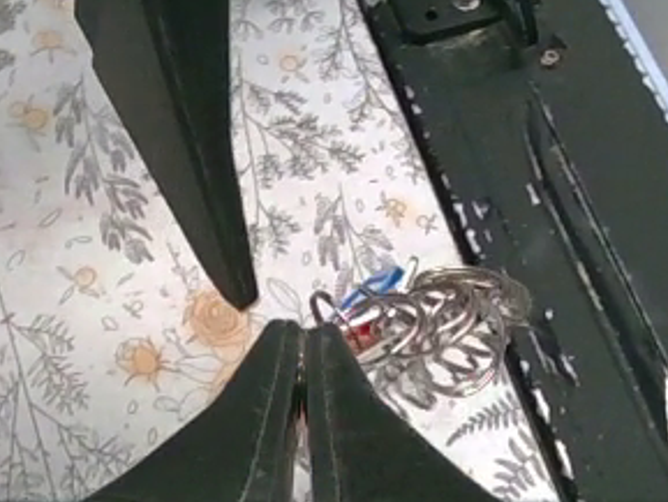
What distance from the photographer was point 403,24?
460 millimetres

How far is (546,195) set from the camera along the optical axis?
17.09 inches

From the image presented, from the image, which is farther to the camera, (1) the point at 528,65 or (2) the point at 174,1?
(1) the point at 528,65

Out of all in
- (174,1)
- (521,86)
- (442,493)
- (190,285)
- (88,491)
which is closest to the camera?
(442,493)

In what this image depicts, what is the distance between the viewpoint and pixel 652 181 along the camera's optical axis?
433 mm

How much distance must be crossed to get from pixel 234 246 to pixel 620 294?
0.275 meters

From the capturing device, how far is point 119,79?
0.184m

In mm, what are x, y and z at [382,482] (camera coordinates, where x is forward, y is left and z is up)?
(84, -5, -21)

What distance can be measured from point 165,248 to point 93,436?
0.295 ft

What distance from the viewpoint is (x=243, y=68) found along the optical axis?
456 millimetres

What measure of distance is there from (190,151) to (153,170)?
2.7 centimetres

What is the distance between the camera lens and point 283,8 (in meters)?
0.471

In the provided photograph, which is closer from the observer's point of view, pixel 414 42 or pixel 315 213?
pixel 315 213

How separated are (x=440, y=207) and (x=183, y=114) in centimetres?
28.5

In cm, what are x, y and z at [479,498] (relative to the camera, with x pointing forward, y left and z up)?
(8.2, -1.3, -2.2)

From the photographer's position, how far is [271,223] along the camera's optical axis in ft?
1.388

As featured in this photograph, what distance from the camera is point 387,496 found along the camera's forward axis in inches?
3.18

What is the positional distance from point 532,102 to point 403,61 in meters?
0.068

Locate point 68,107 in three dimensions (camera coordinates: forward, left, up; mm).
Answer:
(444, 132, 71)

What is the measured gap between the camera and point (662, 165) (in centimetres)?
43.7

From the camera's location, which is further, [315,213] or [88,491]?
[315,213]

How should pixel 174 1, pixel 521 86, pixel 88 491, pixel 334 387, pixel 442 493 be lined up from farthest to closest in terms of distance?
pixel 521 86 > pixel 88 491 > pixel 174 1 > pixel 334 387 > pixel 442 493

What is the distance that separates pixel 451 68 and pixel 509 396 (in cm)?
16.9
